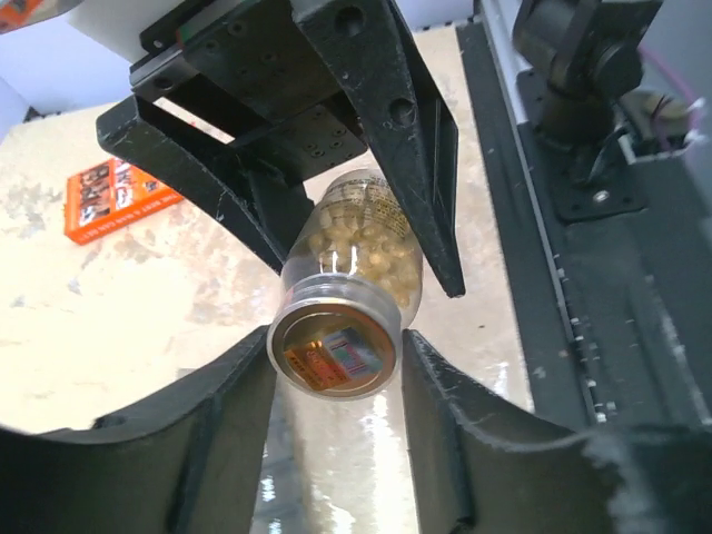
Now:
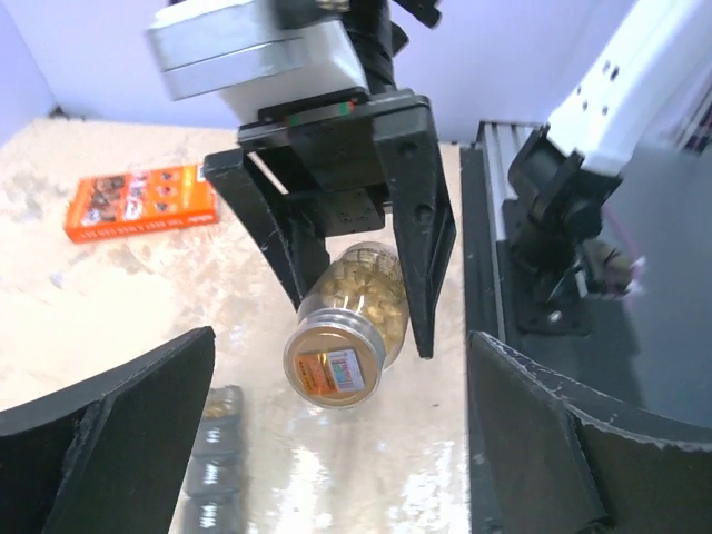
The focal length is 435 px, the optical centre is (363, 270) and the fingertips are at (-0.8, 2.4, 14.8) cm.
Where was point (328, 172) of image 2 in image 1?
[267, 96]
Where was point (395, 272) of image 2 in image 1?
[390, 201]
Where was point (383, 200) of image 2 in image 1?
[355, 115]
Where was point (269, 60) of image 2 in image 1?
out of view
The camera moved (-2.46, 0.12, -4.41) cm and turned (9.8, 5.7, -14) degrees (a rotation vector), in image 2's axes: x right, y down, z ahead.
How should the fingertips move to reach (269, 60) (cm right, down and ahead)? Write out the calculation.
Same point in image 1: out of view, so can't triangulate
Depth ≈ 13.1 cm
Right of the camera = (x - centre x) · depth / focal length = (269 - 363) · 13.1 / 435 = -2.8 cm
Down from the camera = (y - centre y) · depth / focal length = (60 - 270) · 13.1 / 435 = -6.3 cm
Offset = (right, down, depth) - fingertips = (-2.8, -6.3, 13.1) - (-0.8, 2.4, 14.8) = (-2.0, -8.7, -1.7) cm
Would closing now pinch that exact spot? no
